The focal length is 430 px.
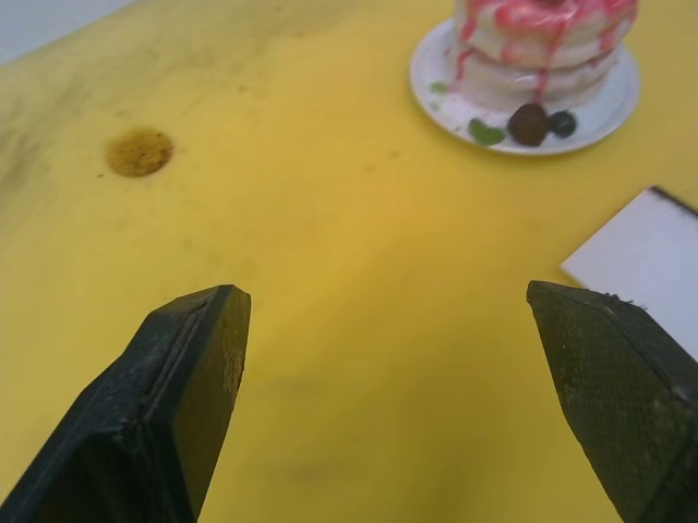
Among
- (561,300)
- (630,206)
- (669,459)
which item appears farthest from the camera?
(630,206)

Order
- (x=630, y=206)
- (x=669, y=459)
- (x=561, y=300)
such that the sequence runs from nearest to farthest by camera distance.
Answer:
(x=669, y=459) → (x=561, y=300) → (x=630, y=206)

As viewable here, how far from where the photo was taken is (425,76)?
24.3 cm

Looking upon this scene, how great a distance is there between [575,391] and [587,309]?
1.7 centimetres

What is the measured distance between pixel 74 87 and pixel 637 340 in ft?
1.227

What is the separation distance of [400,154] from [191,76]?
167 millimetres

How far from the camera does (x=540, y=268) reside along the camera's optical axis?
0.589 ft

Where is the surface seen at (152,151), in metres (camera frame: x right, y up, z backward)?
(-0.122, 0.068, -0.264)

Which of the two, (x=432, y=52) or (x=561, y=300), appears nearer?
(x=561, y=300)

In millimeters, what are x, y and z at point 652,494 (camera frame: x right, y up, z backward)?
(44, -34, -62)

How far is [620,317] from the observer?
0.238 ft

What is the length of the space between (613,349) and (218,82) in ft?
0.949

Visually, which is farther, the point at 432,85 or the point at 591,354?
the point at 432,85

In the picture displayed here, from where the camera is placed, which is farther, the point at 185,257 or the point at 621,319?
the point at 185,257

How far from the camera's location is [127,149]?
0.879ft

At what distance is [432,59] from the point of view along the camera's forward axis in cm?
24.8

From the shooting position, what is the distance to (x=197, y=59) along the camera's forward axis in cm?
30.5

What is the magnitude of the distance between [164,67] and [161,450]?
1.043ft

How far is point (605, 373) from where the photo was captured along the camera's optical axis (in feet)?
0.238

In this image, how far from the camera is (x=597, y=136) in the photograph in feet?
0.692

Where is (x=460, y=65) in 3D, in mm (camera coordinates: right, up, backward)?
(59, 103, -224)

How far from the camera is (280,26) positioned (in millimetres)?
310

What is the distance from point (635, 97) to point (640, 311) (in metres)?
0.201
